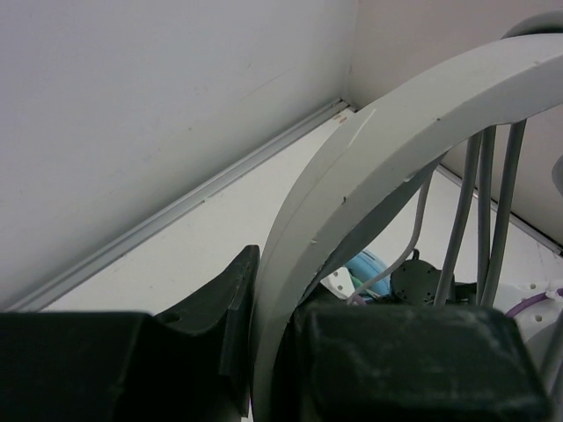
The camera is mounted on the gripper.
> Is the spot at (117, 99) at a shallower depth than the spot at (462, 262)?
Yes
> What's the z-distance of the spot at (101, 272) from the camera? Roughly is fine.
It's 69 cm away.
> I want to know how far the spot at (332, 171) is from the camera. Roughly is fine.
About 8 cm from the camera.
